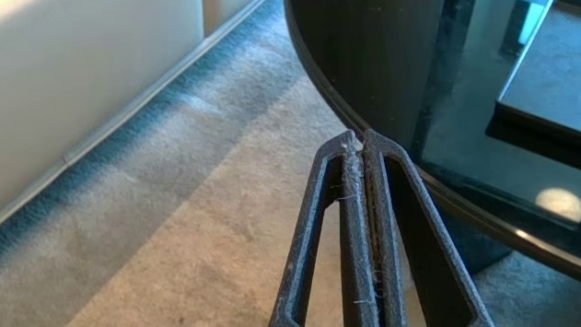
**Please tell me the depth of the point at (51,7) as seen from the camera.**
about 31.3 in

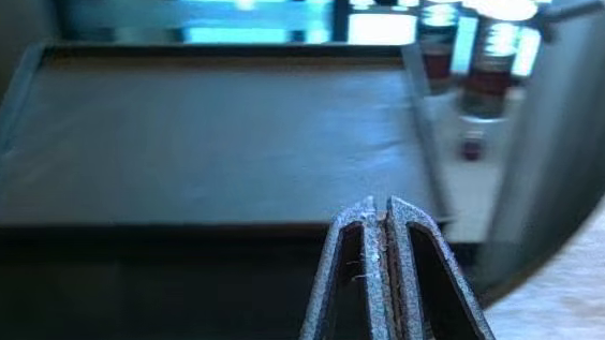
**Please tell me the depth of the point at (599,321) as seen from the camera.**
about 39.2 in

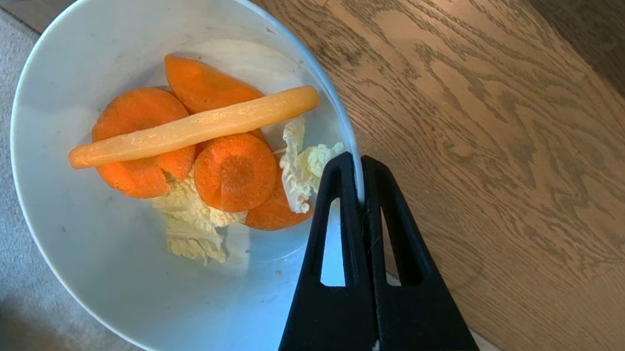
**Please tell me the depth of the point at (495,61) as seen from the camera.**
about 19.1 in

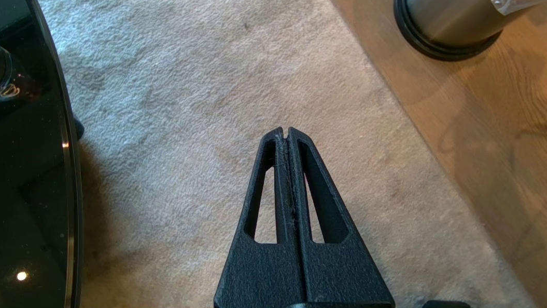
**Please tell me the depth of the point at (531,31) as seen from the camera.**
about 29.4 in

